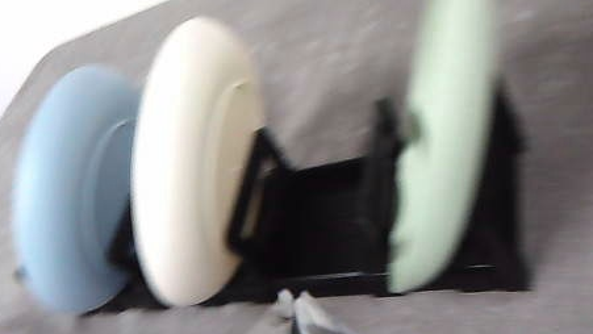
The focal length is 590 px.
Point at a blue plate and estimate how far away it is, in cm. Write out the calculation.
Position in the image: (72, 170)
Opposite edges: (66, 310), (81, 68)
Span in the image = √((81 − 66)² + (310 − 68)²) = 242 px
Real span ≈ 18.1 cm
Depth = focal length × real span / span in the image = 590 × 18.1 / 242 = 44.1 cm
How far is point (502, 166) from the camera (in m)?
0.348
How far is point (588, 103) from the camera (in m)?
0.398
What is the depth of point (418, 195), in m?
0.249
